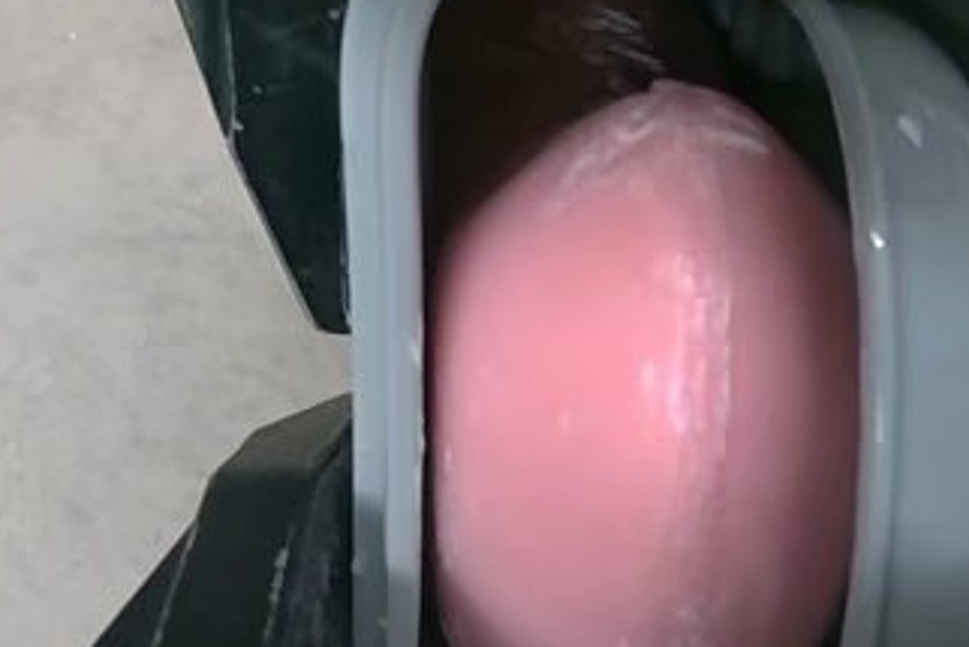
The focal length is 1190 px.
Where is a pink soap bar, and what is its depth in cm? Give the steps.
Pixel: (642, 305)
Opposite edges: (431, 457), (856, 457)
Span in pixels = 856 - 431 = 425 px
Real span ~ 2.3 cm
Distance = focal length * real span / span in pixels = 1190 * 2.3 / 425 = 6.4 cm
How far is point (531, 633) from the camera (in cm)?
6.5
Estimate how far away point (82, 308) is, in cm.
14.0
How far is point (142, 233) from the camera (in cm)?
14.1
